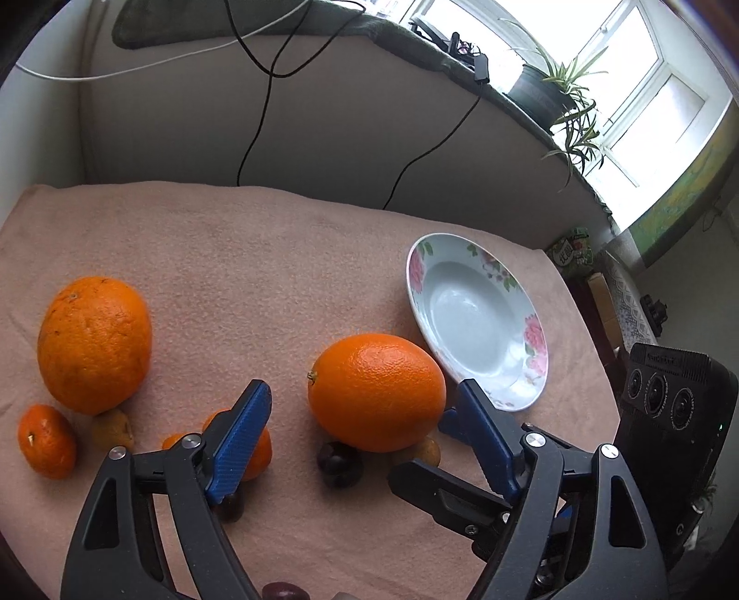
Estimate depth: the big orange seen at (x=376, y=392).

The big orange seen at (x=376, y=392) sits about 4.8 inches away.

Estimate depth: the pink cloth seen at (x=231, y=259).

The pink cloth seen at (x=231, y=259) sits about 7.2 inches away.

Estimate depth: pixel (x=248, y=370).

Pixel (x=248, y=370) sits about 6.0 inches away.

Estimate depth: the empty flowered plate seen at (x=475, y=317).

The empty flowered plate seen at (x=475, y=317) sits about 10.4 inches away.

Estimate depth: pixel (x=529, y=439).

Pixel (x=529, y=439) sits about 2.8 inches away.

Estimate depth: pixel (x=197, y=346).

Pixel (x=197, y=346) sits about 5.7 inches away.

